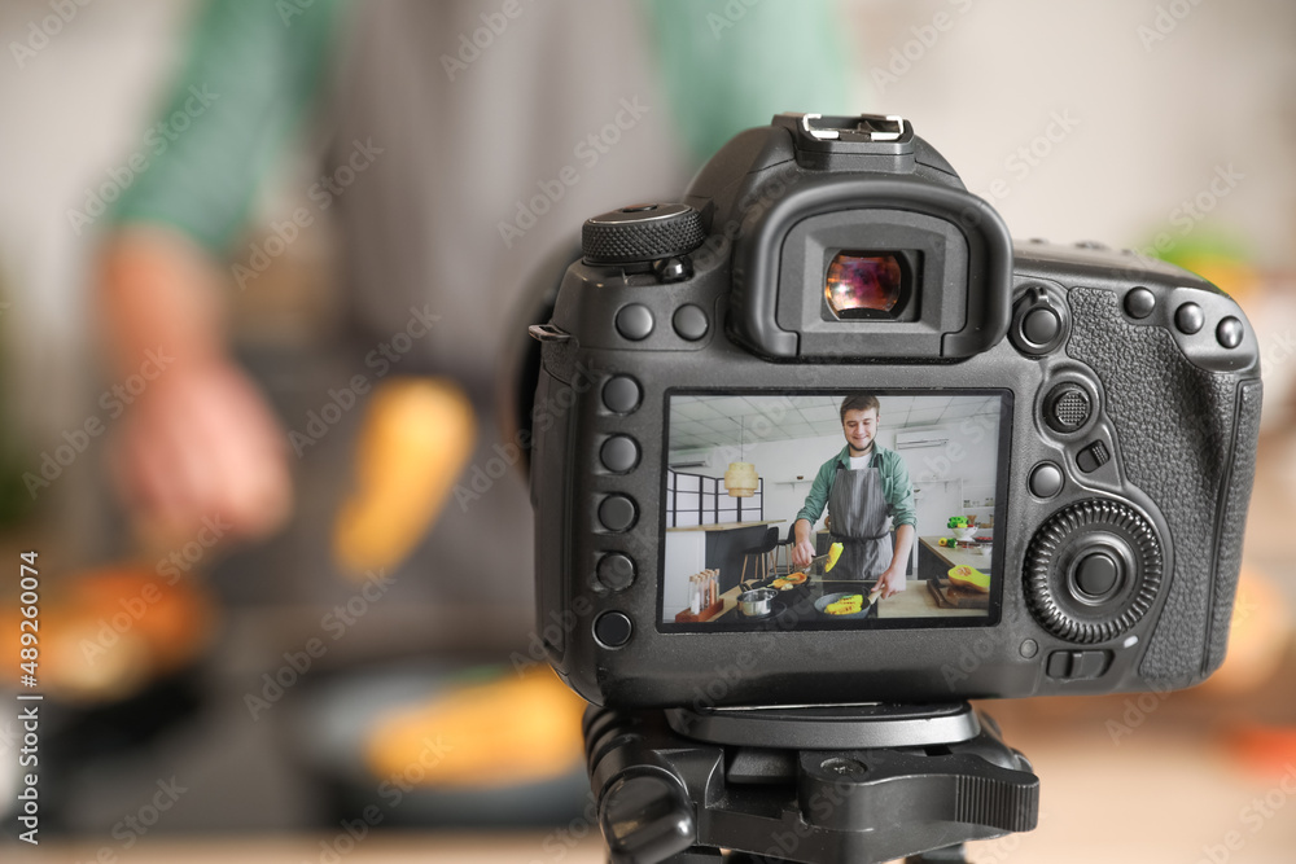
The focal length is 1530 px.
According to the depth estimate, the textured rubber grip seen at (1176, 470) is 12.3 inches from the camera.
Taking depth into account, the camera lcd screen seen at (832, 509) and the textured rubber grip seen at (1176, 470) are 2.9 inches apart.
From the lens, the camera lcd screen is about 11.6 inches away.
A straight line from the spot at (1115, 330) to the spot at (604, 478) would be 4.2 inches long.
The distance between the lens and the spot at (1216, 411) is 12.1 inches.
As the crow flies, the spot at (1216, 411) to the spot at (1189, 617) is 1.7 inches.
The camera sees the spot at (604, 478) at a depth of 11.3 inches.
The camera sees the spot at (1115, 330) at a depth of 12.0 inches.
